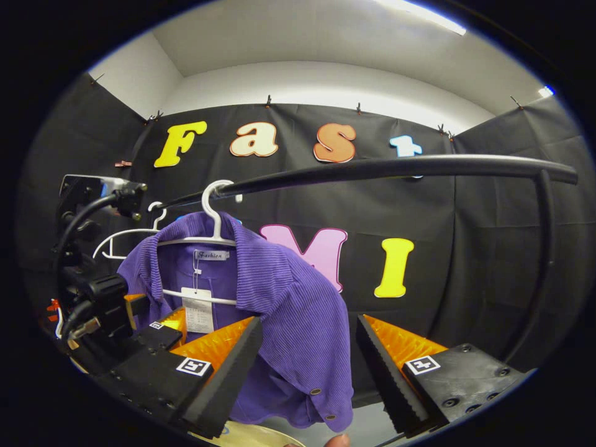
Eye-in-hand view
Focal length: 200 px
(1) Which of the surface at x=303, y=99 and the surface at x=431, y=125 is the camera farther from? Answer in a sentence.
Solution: Of the surface at x=303, y=99 and the surface at x=431, y=125, the one sitting further away is the surface at x=303, y=99.
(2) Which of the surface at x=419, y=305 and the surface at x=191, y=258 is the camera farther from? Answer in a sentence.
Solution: Of the surface at x=419, y=305 and the surface at x=191, y=258, the one sitting further away is the surface at x=419, y=305.
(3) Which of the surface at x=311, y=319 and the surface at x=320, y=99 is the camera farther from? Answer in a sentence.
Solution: Of the surface at x=311, y=319 and the surface at x=320, y=99, the one sitting further away is the surface at x=320, y=99.
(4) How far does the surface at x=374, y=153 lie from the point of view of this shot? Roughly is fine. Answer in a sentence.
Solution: The distance from the camera to the surface at x=374, y=153 is 839 millimetres.
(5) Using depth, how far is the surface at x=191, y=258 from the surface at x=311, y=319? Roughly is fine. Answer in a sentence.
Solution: As the crow flies, the surface at x=191, y=258 to the surface at x=311, y=319 is 205 millimetres.
